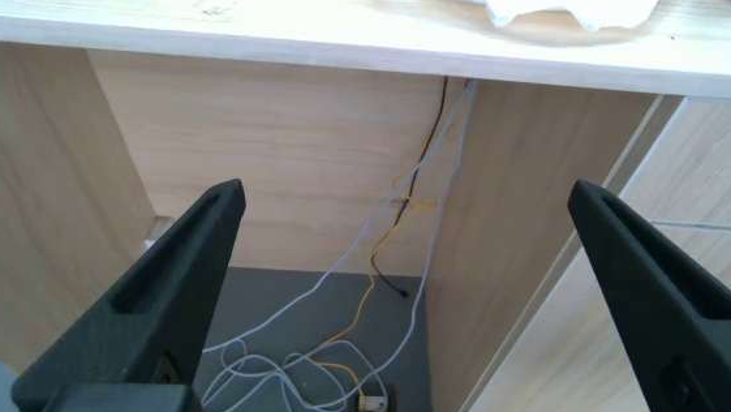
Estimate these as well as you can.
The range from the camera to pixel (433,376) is 1135 mm.
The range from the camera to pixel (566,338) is 568 mm.
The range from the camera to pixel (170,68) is 905 mm.
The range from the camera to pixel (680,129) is 324 mm.
